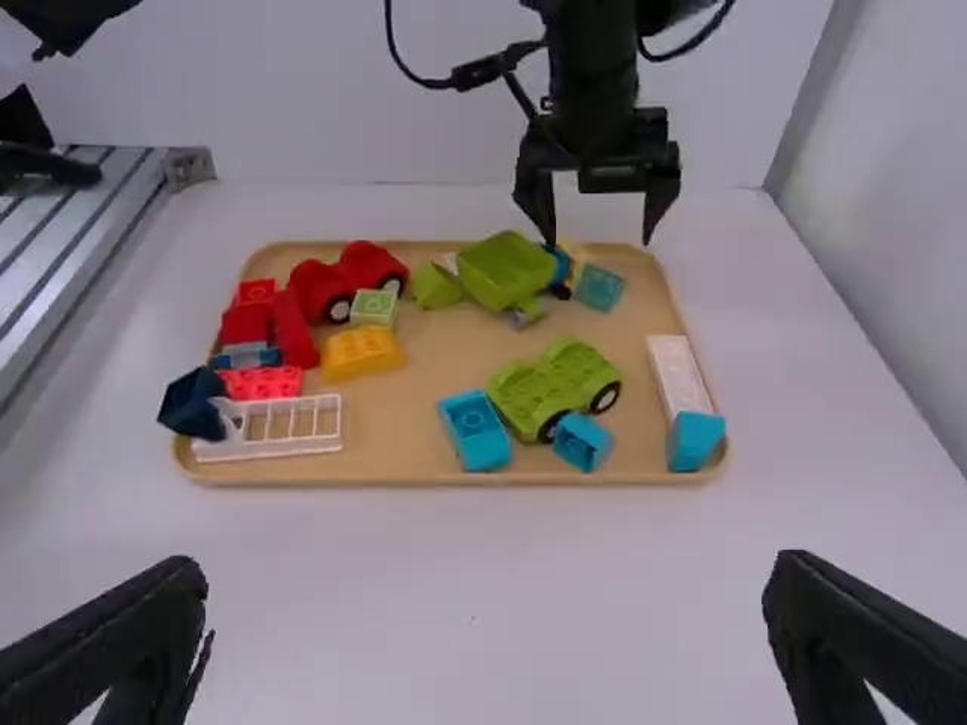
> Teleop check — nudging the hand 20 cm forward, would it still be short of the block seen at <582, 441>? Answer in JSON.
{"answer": true}
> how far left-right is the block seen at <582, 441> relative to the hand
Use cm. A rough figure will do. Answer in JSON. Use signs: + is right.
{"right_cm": 6}
